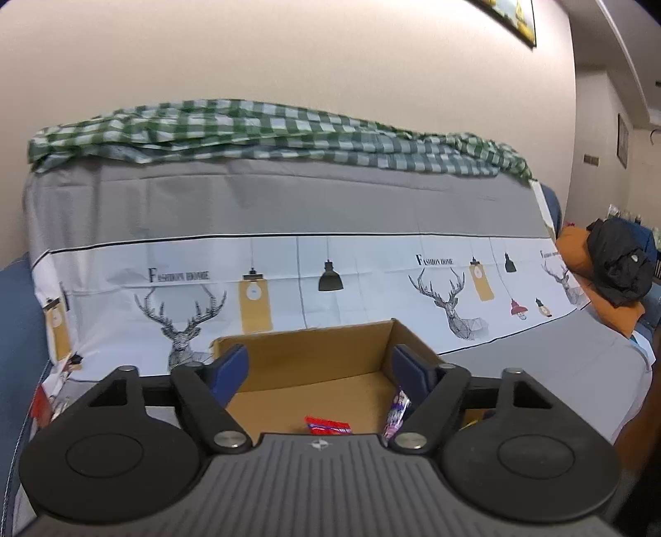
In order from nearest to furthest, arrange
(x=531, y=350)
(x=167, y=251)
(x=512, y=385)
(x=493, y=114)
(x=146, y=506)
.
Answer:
(x=146, y=506) < (x=512, y=385) < (x=167, y=251) < (x=531, y=350) < (x=493, y=114)

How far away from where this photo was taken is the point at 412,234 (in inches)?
29.31

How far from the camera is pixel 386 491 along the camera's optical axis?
0.045 m

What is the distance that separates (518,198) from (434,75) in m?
0.539

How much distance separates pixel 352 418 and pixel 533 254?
35.90 inches

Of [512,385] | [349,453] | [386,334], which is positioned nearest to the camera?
[349,453]

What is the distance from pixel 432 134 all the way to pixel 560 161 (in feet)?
3.848

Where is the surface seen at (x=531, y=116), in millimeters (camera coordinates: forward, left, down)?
(1092, -1028, -780)

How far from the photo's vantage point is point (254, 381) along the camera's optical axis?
41.6 cm

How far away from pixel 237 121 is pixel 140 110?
0.855 ft

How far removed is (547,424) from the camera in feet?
0.179

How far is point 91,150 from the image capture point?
426mm

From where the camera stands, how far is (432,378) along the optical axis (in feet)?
0.317

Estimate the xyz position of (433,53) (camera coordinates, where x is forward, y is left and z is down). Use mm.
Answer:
(811, -390, -775)

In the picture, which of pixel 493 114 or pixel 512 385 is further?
pixel 493 114

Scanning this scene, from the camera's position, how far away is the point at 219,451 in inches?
2.18

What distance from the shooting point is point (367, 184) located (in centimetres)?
70.0

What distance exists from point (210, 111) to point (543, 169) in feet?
5.196

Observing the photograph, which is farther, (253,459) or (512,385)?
(512,385)

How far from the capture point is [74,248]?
45.5 cm

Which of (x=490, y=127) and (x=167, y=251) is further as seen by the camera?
(x=490, y=127)

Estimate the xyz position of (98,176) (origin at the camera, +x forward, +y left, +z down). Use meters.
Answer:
(0.461, 0.436, -0.195)

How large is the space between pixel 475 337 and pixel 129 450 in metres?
0.741
